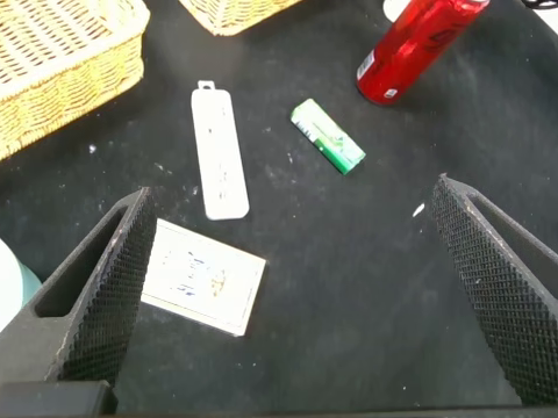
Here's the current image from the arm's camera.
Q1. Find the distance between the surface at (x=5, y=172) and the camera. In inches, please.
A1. 10.7in

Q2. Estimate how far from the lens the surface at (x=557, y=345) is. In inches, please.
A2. 2.9in

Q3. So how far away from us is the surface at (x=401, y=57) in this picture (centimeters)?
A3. 38.1cm

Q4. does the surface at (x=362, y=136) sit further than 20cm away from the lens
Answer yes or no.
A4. yes

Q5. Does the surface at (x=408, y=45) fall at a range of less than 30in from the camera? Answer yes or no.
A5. yes

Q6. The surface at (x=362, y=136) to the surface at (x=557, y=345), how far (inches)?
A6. 14.0in

